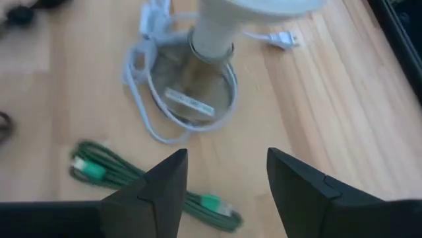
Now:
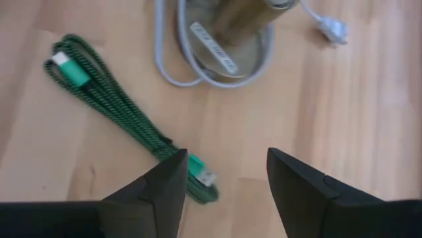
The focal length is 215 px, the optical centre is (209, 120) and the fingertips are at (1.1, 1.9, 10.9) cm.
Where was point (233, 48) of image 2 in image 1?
[204, 95]
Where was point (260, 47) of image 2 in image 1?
[227, 84]
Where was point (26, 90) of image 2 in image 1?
[62, 195]
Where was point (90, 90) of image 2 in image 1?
[108, 178]
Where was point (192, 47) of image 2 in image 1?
[171, 109]
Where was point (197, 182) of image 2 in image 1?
[219, 215]
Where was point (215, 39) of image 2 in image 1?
[187, 94]
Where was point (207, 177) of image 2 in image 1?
[225, 208]
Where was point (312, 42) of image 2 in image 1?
[269, 56]
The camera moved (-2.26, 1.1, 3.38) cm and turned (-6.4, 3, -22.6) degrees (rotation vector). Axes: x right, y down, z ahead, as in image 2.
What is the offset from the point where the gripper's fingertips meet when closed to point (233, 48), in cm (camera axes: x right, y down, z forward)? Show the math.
In image 1: (204, 95)
Lens distortion: small
Without the rotation = (204, 95) rotated by (6.4, -3, 22.6) degrees = (208, 69)
Disparity in x = 208 - 233 = -25 px
Pixels from centre = 208 - 209 = -1 px
Depth = (focal length * move right - pixels from centre * move ahead) / disparity = (215 * (-2.26) - (-1) * 3.38) / (-25) = (-485.9 - (-3.38)) / (-25) = -482.52 / (-25) = 19.3 cm
Right of the camera = (x - centre x) * depth / focal length = (233 - 209) * 19.3 / 215 = 2.2 cm
Down from the camera = (y - centre y) * depth / focal length = (48 - 120) * 19.3 / 215 = -6.5 cm
From the fingertips = (right, down, depth) - fingertips = (2.2, -6.5, 19.3) - (1.1, 1.9, 10.9) = (1.1, -8.4, 8.4) cm
Between the fingers? no
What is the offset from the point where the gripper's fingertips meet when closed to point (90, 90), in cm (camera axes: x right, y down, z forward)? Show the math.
In image 1: (108, 178)
Lens distortion: small
Without the rotation = (108, 178) rotated by (6.4, -3, 22.6) degrees = (85, 109)
Disparity in y = 109 - 90 = 19 px
Pixels from centre = 109 - 120 = -11 px
Depth = (focal length * move down - pixels from centre * move ahead) / disparity = (215 * 1.1 - (-11) * 3.38) / 19 = (236.5 - (-37.18)) / 19 = 273.68 / 19 = 14.4 cm
Right of the camera = (x - centre x) * depth / focal length = (90 - 209) * 14.4 / 215 = -8.0 cm
Down from the camera = (y - centre y) * depth / focal length = (90 - 120) * 14.4 / 215 = -2.0 cm
From the fingertips = (right, down, depth) - fingertips = (-8.0, -2.0, 14.4) - (1.1, 1.9, 10.9) = (-9.1, -3.9, 3.5) cm
Between the fingers? no
